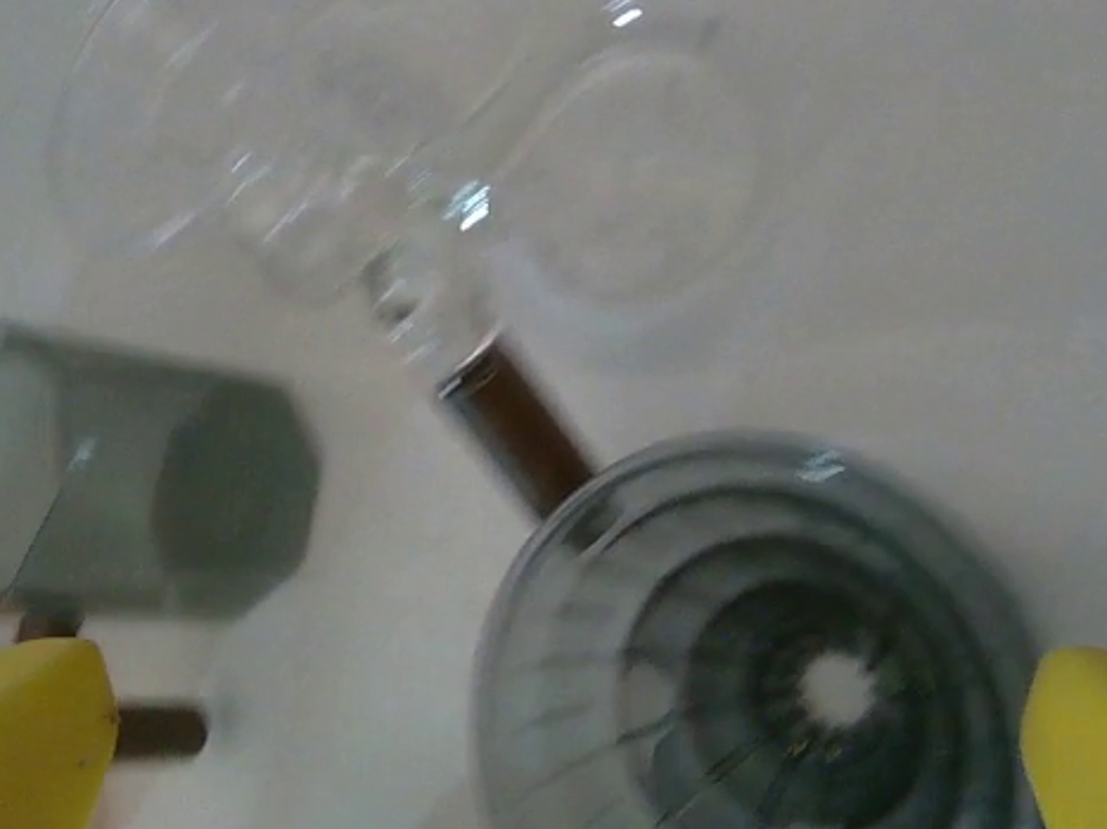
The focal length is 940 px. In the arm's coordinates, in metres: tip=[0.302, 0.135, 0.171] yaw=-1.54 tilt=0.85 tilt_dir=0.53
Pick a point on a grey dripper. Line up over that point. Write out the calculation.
Grey dripper: at (773, 699)
Spot straight below the gripper: (855, 637)
Error right in the picture ≈ -0.019 m
Error up in the picture ≈ -0.013 m
Picture right, in the arm's axes = (cos(yaw), sin(yaw)) = (cos(-1.54), sin(-1.54)) = (0.031, -1.000)
Picture up, in the arm's axes = (-sin(yaw), cos(yaw)) = (1.000, 0.031)
Move = error right × picture right + error up × picture up = -0.019 × (0.031, -1.000) + (-0.013) × (1.000, 0.031) = (-0.014, 0.019) m
New position = tip + move = (0.302, 0.135) + (-0.014, 0.019) = (0.288, 0.154) m
Distance to move = √((-0.014)² + 0.019²) = 0.024 m
Lined up before moving (within 0.02 m)? 0.024 ≥ 0.02, so no
